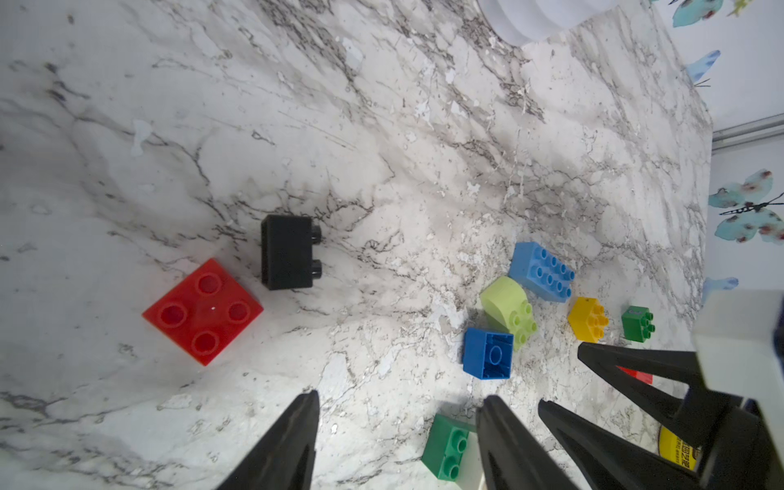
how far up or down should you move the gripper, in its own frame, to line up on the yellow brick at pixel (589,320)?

In the gripper's frame, the vertical correction needed to align with the yellow brick at pixel (589,320) is 4.0 in down.

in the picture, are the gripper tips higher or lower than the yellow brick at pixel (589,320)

In the picture, the gripper tips appear lower than the yellow brick at pixel (589,320).

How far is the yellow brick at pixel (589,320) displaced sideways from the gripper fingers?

For the yellow brick at pixel (589,320): 8.0 in to the right.

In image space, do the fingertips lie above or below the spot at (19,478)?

The fingertips appear above the spot at (19,478) in the camera image.

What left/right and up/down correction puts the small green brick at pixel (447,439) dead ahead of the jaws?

Correction is 1.4 in to the right and 4.0 in down.

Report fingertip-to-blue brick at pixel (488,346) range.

About 5.3 in from the blue brick at pixel (488,346).

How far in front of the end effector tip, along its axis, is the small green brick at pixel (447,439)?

1.9 in in the pointing direction.

